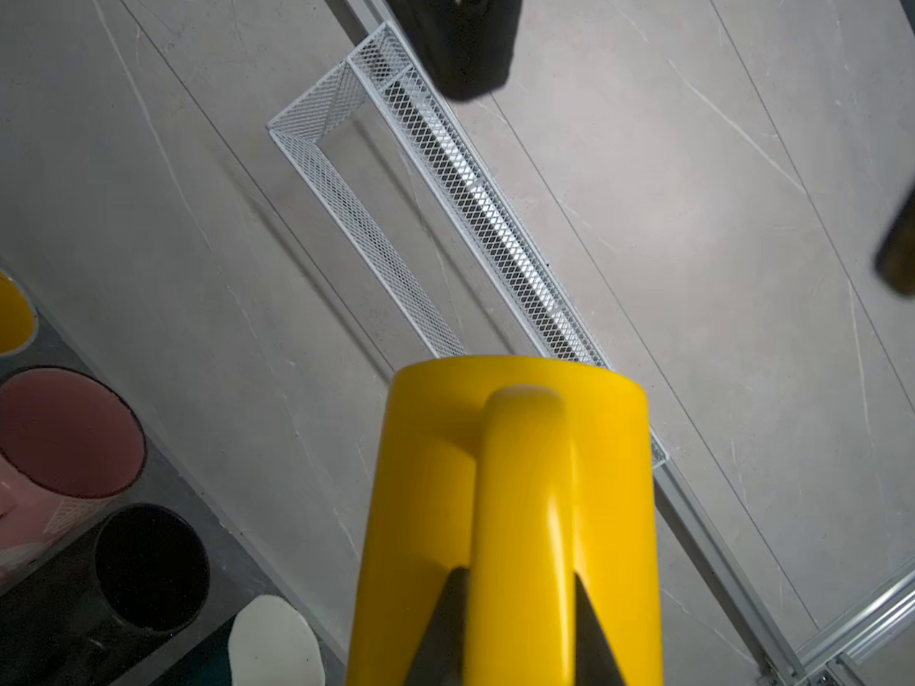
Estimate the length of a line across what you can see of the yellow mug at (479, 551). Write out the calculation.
Physical size ≈ 7.1 cm
Edge pixels: (364, 551), (656, 551)
Size in pixels = 656 − 364 = 292 px
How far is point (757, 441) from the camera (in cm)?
61.9
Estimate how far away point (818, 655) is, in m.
0.651
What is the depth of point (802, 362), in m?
0.615
